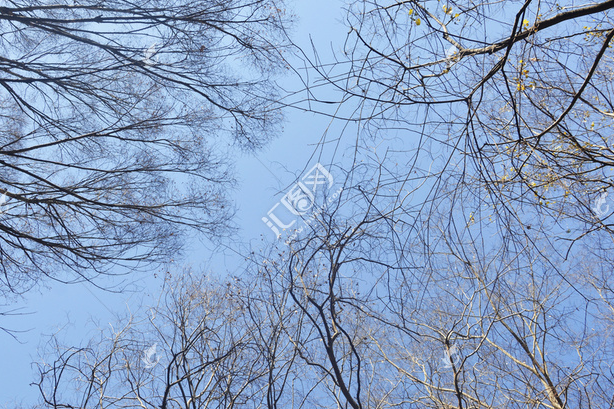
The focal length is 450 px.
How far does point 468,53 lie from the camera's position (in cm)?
349

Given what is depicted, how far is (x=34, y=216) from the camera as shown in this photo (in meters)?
5.59

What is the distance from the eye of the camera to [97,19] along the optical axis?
4501mm

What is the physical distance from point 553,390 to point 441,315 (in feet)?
6.11

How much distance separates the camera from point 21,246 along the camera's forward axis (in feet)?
18.6

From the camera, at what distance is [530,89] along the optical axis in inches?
166

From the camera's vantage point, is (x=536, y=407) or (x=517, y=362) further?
(x=517, y=362)

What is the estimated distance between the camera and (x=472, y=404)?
802 centimetres

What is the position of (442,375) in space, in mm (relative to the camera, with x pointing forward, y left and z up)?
(7275, -2162, -2732)

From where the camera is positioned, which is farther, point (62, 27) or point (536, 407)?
point (536, 407)

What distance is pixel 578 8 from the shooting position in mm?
3633

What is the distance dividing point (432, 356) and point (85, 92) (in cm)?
605

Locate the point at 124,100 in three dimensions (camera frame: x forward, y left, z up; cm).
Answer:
(527, 213, 121)

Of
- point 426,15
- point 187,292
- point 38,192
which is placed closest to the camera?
point 426,15

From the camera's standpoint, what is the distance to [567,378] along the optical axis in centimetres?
550

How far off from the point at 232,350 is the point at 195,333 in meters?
0.96

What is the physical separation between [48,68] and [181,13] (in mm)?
1637

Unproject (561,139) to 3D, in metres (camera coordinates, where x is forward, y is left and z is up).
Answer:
(4.66, -2.60, 0.66)

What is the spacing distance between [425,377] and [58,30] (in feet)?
23.5

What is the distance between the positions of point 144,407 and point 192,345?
76.5 inches

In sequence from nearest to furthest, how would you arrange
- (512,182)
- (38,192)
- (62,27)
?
(512,182) → (62,27) → (38,192)

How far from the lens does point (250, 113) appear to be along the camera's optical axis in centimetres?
535
